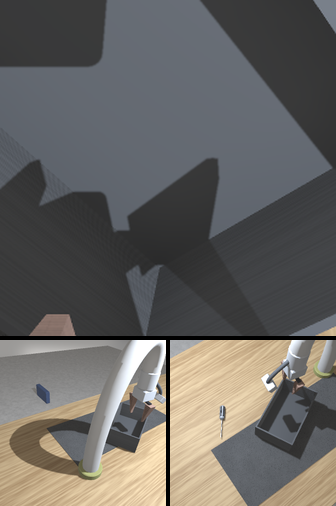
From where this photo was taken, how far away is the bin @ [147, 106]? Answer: Approx. 8.8 in.
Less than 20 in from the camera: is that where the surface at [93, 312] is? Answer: Yes.
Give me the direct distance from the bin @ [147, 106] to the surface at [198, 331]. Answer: Approx. 3.7 in.
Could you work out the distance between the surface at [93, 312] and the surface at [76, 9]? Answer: Approx. 4.7 in.
